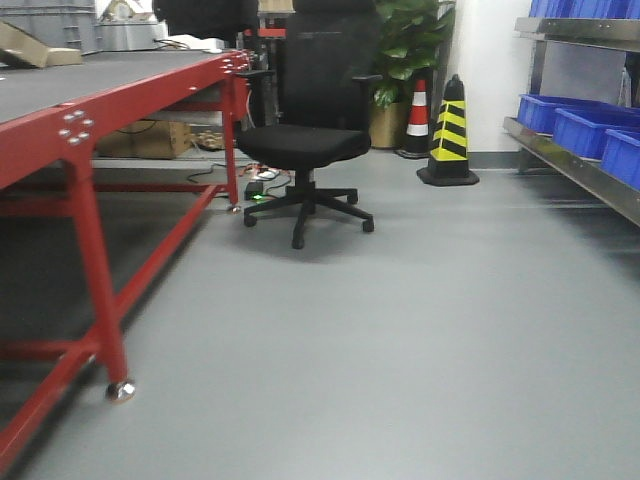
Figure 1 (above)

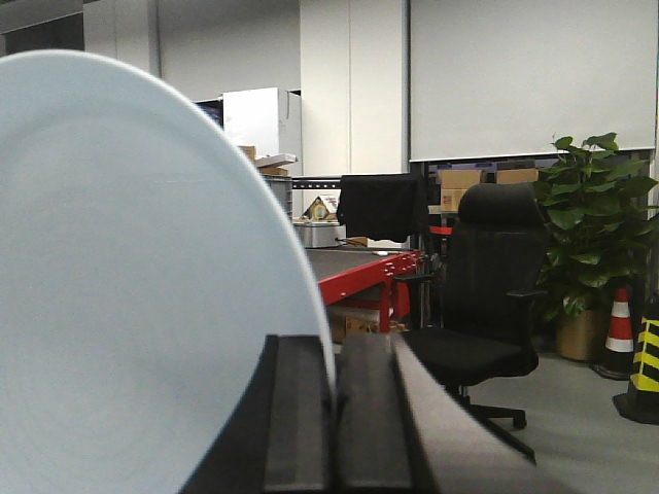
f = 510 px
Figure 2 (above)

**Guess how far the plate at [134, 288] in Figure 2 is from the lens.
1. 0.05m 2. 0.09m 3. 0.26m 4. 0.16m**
4

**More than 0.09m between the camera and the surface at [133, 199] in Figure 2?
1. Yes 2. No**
1

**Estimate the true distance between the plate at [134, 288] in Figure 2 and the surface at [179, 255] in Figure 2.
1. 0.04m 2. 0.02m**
2

